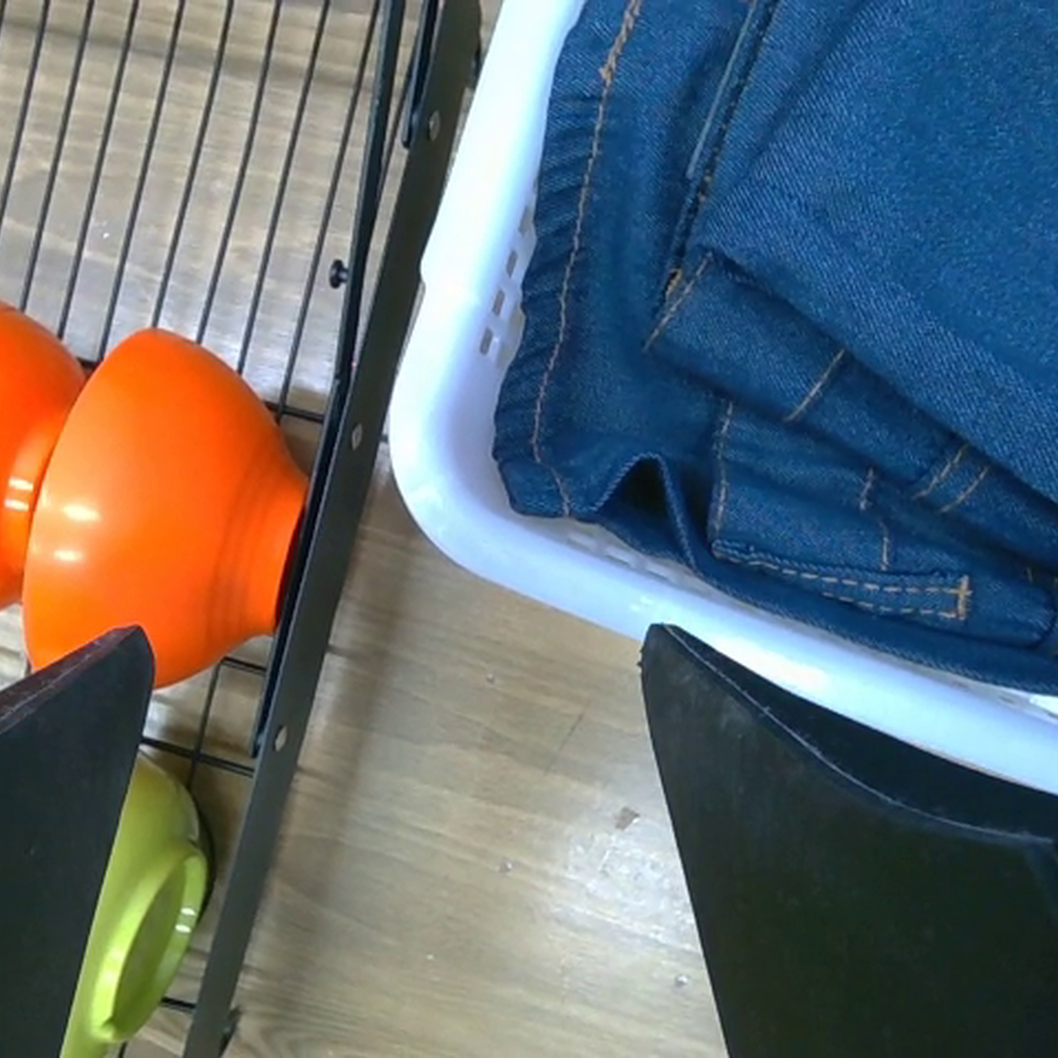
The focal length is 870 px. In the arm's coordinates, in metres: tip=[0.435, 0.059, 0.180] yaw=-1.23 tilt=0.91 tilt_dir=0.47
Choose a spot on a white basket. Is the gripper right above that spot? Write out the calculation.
White basket: at (1034, 739)
Spot straight below the gripper: (490, 602)
Offset right in the image ≈ 0.128 m
Offset up in the image ≈ -0.025 m
Image right, in the arm's axes = (cos(yaw), sin(yaw)) = (cos(-1.23), sin(-1.23)) = (0.334, -0.942)
Image up, in the arm's axes = (-sin(yaw), cos(yaw)) = (0.942, 0.334)
Move = offset right * image right + offset up * image up = 0.128 * (0.334, -0.942) + (-0.025) * (0.942, 0.334) = (0.019, -0.129) m
Goal = tip + move = (0.435, 0.059) + (0.019, -0.129) = (0.454, -0.070) m
Length of the move = sqrt(0.019^2 + (-0.129)^2) = 0.130 m
Lined up (within 0.02 m)? 0.130 >= 0.02, so no
